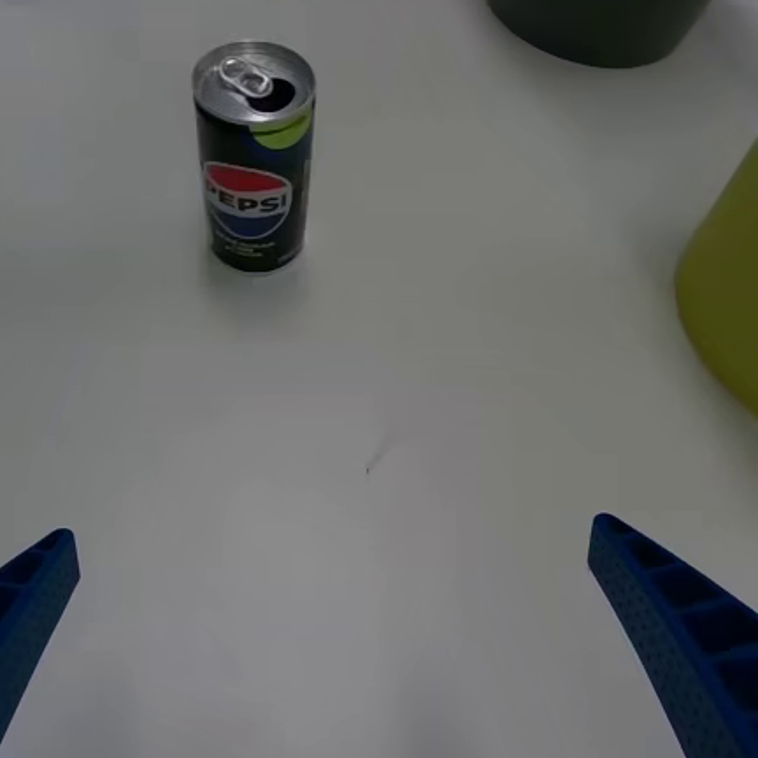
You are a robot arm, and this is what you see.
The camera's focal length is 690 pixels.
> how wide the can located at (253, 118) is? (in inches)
About 1.9 in.
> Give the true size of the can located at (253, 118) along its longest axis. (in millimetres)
About 109 mm.
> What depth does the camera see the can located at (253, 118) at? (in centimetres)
About 27.4 cm.
